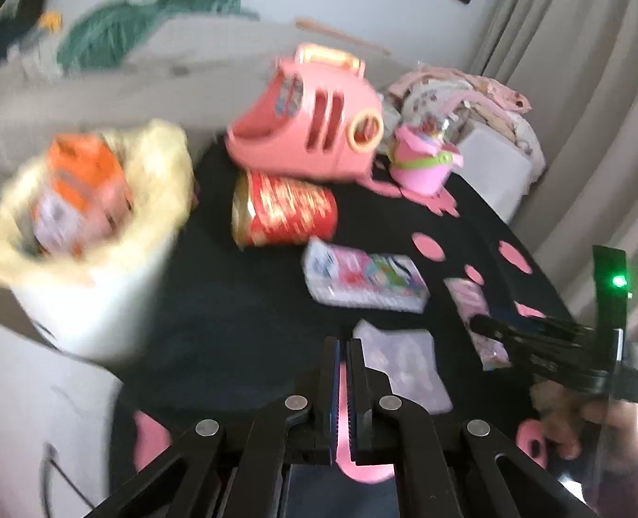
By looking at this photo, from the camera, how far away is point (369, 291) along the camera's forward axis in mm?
241

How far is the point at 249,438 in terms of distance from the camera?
60 mm

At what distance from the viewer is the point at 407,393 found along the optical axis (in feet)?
0.60

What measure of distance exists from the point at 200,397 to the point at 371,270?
7.35 inches

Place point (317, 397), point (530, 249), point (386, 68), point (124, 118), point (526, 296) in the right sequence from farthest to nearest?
point (386, 68) → point (530, 249) → point (124, 118) → point (526, 296) → point (317, 397)

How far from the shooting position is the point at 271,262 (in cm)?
25.0

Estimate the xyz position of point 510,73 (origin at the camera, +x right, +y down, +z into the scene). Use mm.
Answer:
(735, -755, 763)

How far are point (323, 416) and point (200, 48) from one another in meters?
1.37

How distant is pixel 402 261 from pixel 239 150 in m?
0.23

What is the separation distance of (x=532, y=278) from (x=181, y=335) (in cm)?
46.9

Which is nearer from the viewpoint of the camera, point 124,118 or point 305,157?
point 305,157

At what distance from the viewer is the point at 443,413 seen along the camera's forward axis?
0.582 feet

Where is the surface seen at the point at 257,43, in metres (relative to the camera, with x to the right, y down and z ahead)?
(-0.279, -0.908, 0.934)

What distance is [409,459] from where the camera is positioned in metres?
0.05

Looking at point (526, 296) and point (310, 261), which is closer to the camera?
point (310, 261)

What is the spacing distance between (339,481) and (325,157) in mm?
333

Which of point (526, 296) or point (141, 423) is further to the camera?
point (526, 296)

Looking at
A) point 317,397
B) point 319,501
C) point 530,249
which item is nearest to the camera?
point 317,397

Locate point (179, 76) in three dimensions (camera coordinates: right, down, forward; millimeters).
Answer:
(-571, -727, 874)

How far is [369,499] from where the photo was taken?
0.13m

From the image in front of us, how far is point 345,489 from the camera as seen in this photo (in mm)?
129

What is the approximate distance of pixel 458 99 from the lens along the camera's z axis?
633 mm

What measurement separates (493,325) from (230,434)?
22.9 cm
